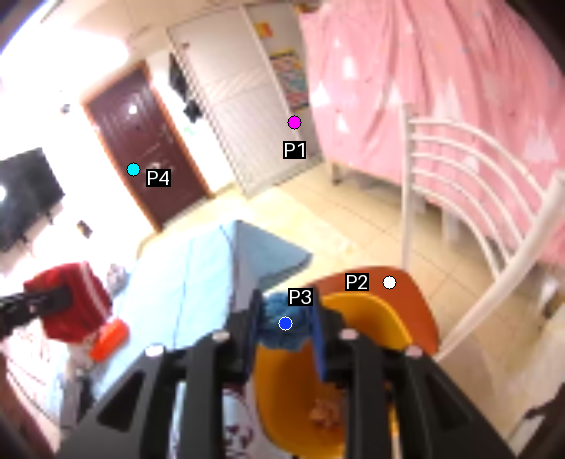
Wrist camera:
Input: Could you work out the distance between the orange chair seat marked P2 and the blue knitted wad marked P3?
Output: 0.53 m
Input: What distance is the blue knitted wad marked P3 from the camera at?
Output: 0.10 m
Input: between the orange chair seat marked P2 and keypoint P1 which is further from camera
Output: keypoint P1
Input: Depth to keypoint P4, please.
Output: 2.00 m
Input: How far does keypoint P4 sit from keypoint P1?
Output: 1.90 m
